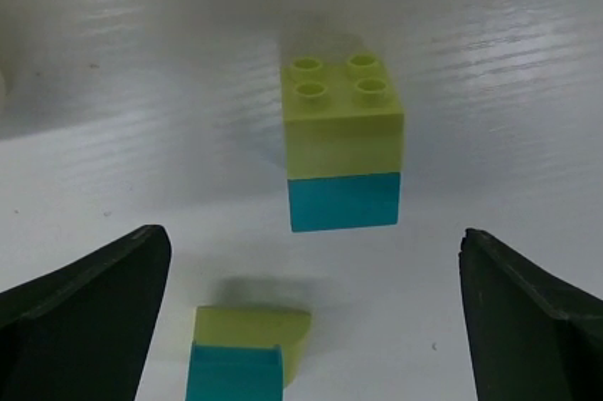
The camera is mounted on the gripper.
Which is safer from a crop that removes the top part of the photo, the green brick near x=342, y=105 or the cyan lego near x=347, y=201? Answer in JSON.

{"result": "the cyan lego"}

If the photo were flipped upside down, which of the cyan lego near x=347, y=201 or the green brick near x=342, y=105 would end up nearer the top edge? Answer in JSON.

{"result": "the cyan lego"}

